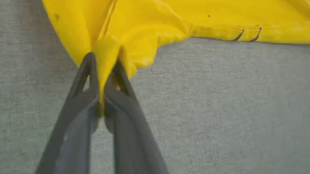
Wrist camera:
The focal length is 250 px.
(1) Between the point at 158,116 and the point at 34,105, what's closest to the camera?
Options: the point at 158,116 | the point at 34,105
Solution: the point at 34,105
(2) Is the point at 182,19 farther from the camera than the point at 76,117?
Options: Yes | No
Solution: Yes
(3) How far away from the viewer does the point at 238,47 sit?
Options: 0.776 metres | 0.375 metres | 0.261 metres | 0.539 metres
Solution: 0.261 metres
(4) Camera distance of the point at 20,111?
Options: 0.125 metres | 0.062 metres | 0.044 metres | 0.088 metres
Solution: 0.125 metres
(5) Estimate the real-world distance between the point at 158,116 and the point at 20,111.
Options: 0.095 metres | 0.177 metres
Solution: 0.095 metres
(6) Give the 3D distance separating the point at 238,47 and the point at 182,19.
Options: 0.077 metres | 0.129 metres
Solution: 0.077 metres
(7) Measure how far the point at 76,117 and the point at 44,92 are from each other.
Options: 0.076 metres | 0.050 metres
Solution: 0.076 metres
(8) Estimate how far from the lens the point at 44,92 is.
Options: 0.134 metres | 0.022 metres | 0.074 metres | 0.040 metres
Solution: 0.134 metres
